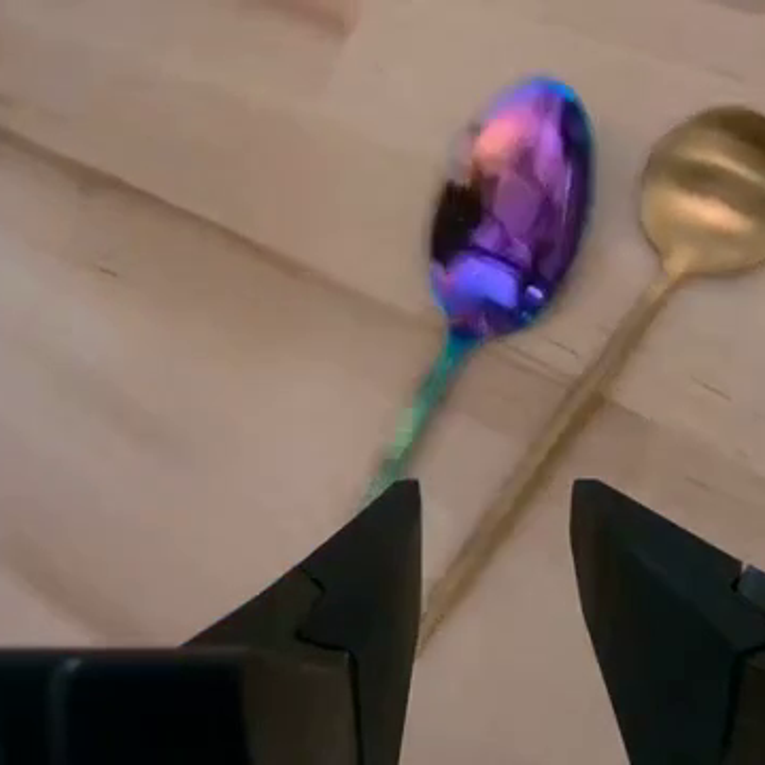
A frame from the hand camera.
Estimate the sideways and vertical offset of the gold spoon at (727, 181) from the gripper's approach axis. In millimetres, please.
right 56, then up 44
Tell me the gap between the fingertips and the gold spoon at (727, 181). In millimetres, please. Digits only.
101
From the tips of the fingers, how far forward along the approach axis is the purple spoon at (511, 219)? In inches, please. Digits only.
3
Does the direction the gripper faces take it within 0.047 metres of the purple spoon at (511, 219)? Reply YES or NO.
YES
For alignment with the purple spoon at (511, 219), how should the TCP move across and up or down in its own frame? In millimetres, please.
right 6, then up 34
